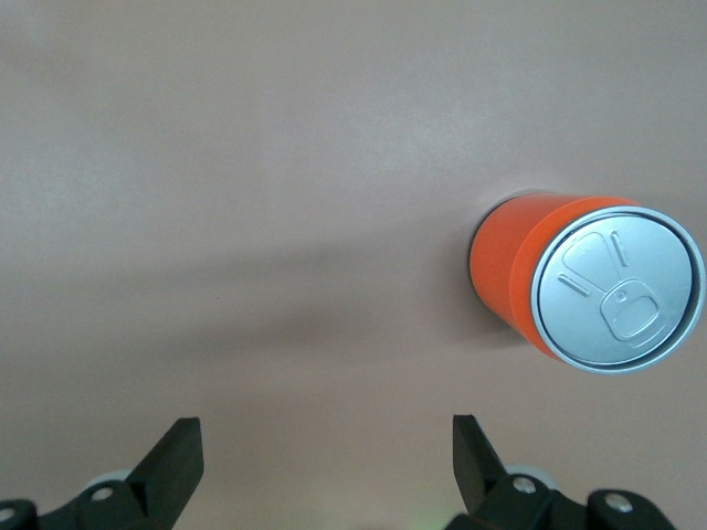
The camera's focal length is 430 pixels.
Along the tool axis, the grey pull-tab lid seen at [618, 287] sits beyond the tool tip by 238mm.
The gripper is lined up with the grey pull-tab lid seen at [618, 287] once it moves 261mm to the right and 12mm up.
